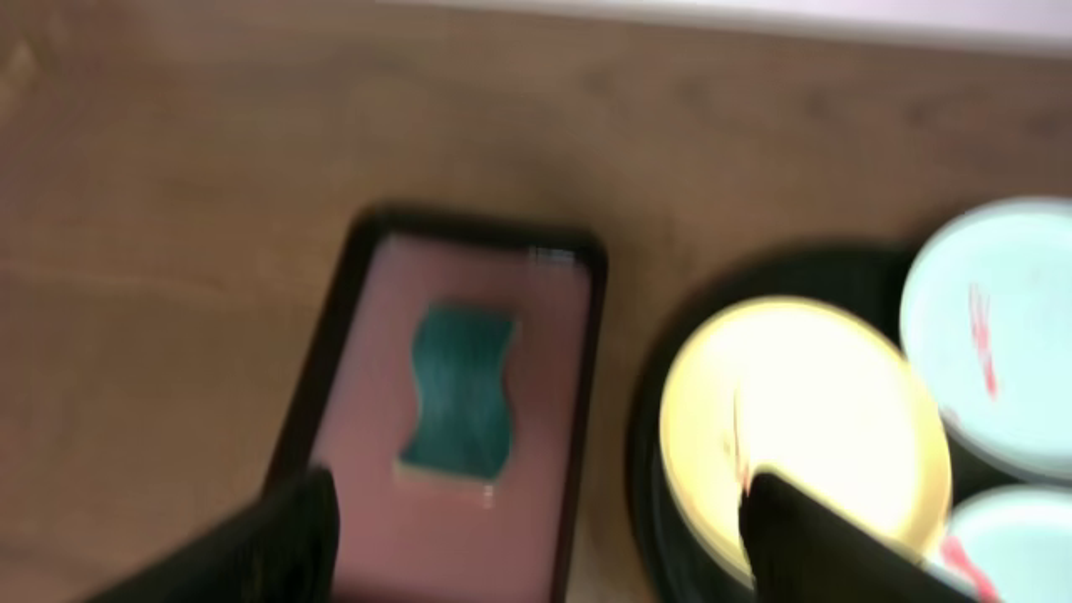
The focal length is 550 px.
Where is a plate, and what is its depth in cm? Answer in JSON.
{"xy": [989, 285], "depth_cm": 38.5}
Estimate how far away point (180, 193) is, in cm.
44.9
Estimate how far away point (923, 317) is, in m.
0.379
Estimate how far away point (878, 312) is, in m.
0.397
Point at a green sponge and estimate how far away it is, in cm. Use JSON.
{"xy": [463, 438], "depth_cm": 34.2}
